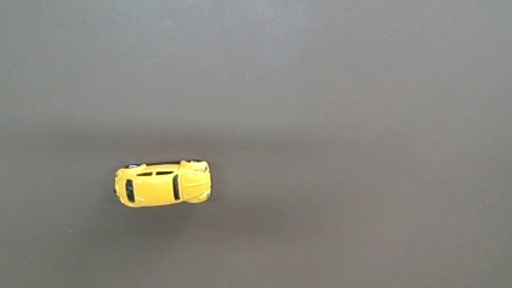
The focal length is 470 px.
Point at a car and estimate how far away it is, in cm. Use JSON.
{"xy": [163, 182], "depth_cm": 50.6}
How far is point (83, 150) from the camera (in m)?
0.53
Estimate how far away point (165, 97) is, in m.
0.53
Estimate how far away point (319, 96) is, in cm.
54.6
